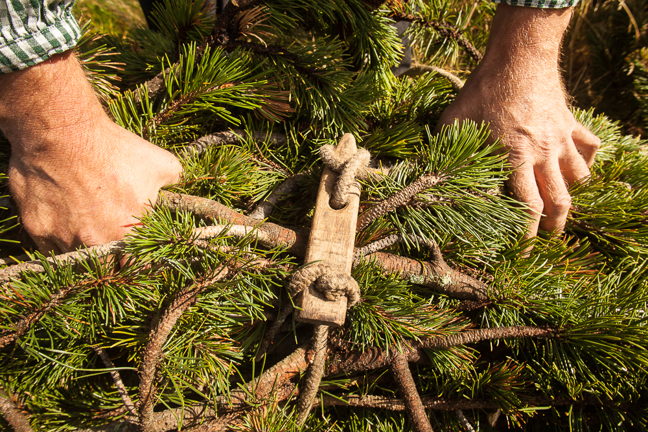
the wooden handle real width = 0.033 metres
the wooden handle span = 0.146 metres
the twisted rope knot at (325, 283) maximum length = 0.049 metres
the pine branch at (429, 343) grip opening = 0.018 metres
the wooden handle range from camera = 0.337 metres
